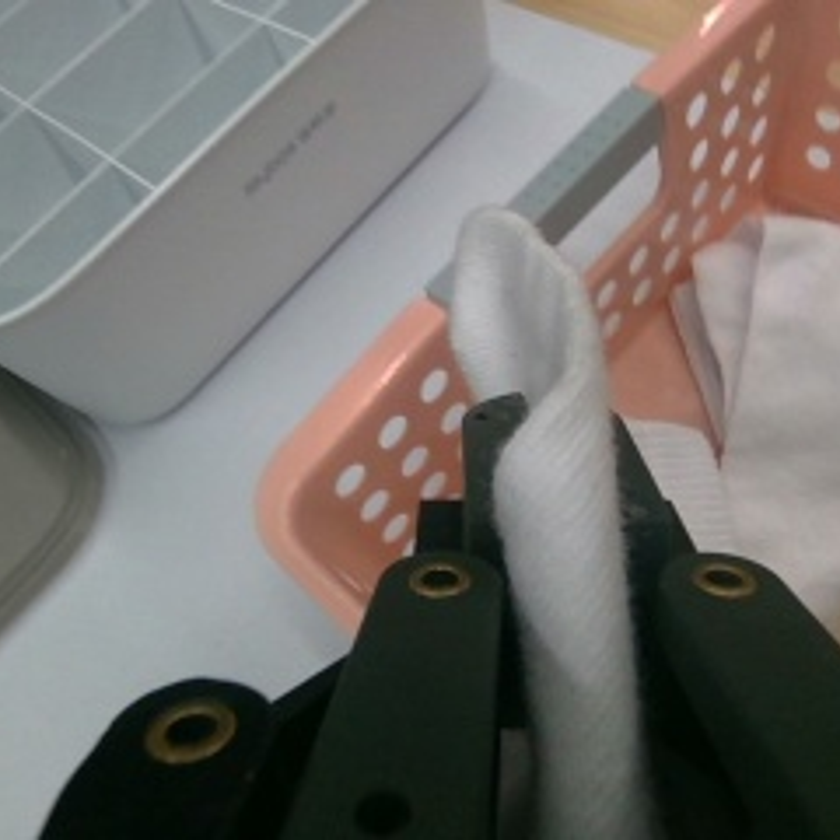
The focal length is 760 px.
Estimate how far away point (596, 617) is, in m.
0.075
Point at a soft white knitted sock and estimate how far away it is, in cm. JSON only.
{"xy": [551, 565], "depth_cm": 7.7}
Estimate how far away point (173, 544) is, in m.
0.260
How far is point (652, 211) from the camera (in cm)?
22.0
